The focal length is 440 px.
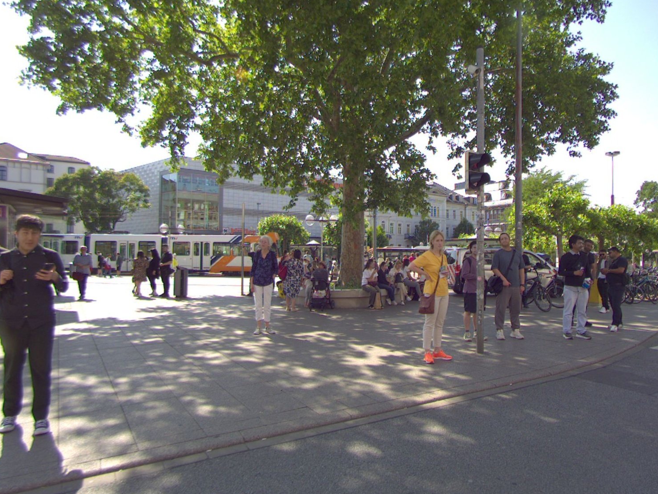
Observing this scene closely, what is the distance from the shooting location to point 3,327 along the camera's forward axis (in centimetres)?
855

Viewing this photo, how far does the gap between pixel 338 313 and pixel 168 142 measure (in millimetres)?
13063

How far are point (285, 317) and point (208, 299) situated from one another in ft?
15.1

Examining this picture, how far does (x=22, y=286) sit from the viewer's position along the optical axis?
373 cm

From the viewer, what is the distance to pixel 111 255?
3862 centimetres

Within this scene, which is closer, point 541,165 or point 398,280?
point 398,280

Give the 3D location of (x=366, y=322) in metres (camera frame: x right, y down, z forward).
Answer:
(0.79, 1.52, 9.18)

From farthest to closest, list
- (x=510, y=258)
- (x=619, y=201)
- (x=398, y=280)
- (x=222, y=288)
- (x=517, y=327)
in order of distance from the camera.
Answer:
(x=619, y=201) → (x=222, y=288) → (x=398, y=280) → (x=517, y=327) → (x=510, y=258)

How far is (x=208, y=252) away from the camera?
123ft

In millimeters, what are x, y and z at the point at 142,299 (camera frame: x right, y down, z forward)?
(-5448, 1490, 13085)

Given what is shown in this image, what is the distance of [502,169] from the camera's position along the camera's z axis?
58.1 feet

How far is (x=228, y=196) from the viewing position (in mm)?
65786

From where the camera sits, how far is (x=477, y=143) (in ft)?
21.2

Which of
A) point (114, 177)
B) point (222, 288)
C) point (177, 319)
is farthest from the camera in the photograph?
point (114, 177)

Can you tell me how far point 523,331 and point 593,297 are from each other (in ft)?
25.3

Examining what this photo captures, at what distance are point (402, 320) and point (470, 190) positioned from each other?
146 inches

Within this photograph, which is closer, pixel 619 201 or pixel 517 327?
pixel 517 327

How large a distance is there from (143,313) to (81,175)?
54671 mm

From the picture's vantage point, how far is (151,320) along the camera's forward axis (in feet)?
30.6

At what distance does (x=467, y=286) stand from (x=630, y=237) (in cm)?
2395

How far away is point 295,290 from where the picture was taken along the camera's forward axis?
40.9ft

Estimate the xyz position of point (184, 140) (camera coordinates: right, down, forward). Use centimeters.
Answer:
(-658, -469, 2037)

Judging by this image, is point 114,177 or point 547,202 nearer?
point 547,202
